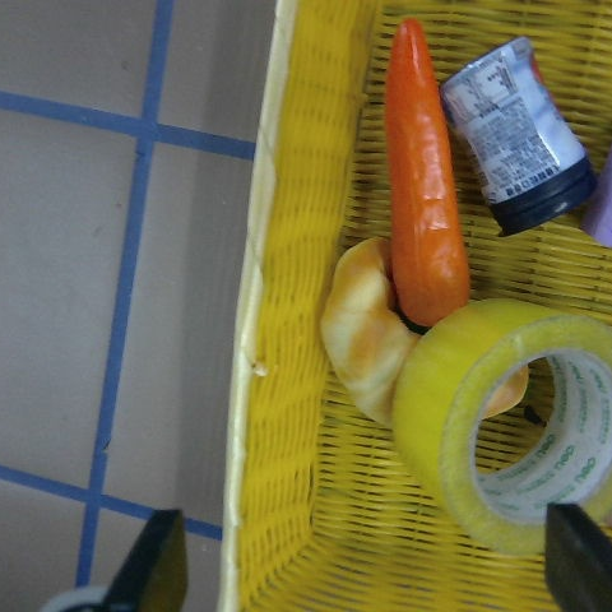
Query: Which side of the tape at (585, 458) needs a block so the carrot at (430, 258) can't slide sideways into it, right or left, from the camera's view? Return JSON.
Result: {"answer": "left"}
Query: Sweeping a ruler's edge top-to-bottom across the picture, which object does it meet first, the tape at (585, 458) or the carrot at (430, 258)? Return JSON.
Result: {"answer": "the carrot"}
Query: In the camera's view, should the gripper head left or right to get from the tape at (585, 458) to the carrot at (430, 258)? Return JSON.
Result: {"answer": "left"}
